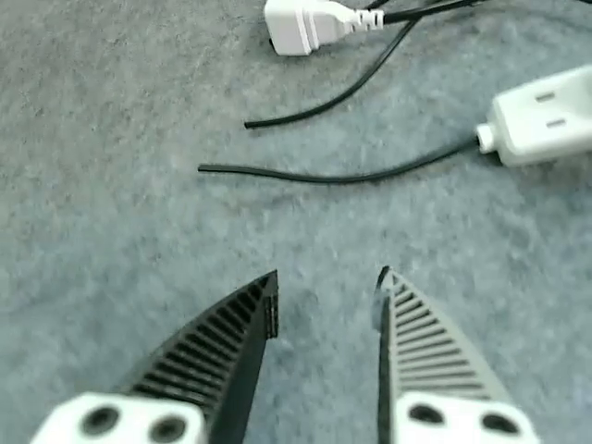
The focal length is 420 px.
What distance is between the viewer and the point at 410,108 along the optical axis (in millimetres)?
201

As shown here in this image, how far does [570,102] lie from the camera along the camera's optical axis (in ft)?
0.522

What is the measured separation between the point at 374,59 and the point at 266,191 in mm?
90

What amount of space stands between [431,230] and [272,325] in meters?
0.085

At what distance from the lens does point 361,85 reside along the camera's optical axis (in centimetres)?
21.3

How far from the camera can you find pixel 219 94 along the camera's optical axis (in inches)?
9.38

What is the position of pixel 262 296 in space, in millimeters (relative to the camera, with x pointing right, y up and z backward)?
(-10, -21, -120)

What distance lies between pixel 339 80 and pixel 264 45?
0.057 metres

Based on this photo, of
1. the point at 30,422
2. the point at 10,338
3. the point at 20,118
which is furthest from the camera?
the point at 20,118

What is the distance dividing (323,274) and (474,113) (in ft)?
0.330

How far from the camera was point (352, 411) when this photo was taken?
0.511 feet

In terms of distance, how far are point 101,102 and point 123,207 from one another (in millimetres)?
83

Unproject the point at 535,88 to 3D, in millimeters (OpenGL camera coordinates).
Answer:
(96, 53, -167)

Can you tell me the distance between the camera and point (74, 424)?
0.234 ft

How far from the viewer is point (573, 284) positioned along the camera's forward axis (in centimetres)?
15.3

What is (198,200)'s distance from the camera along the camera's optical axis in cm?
21.2

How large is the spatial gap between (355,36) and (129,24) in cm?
16.1

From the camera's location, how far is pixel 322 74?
22.4cm

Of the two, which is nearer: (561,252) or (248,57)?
(561,252)

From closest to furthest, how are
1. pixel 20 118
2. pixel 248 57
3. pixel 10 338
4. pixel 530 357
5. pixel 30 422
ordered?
pixel 530 357 → pixel 30 422 → pixel 10 338 → pixel 248 57 → pixel 20 118

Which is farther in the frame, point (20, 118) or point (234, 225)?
point (20, 118)

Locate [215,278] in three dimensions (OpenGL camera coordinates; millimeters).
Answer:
(-37, -26, -192)

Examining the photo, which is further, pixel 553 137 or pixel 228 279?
pixel 228 279
